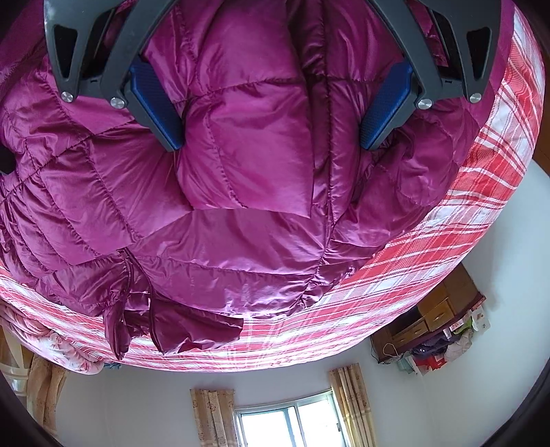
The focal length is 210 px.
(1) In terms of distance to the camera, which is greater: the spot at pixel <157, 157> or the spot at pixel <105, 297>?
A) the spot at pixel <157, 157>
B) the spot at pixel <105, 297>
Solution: B
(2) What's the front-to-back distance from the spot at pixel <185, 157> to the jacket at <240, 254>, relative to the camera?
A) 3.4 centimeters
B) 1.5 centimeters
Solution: A
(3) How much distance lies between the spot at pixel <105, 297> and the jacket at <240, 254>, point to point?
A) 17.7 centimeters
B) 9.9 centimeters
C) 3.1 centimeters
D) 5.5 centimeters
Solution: A
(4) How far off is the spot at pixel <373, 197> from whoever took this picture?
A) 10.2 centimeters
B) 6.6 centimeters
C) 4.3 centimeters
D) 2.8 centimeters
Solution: A
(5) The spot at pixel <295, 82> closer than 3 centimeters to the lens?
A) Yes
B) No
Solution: B
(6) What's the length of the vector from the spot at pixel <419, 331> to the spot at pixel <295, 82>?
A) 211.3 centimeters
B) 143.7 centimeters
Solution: A
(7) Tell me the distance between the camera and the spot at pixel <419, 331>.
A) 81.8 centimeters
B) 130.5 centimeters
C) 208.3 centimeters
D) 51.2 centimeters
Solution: B
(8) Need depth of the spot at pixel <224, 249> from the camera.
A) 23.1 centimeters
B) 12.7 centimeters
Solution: B
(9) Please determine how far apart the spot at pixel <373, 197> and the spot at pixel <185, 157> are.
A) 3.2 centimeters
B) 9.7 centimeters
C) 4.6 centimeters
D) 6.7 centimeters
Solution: B
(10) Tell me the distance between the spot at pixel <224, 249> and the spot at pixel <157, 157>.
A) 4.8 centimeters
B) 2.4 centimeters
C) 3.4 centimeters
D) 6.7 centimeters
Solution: D
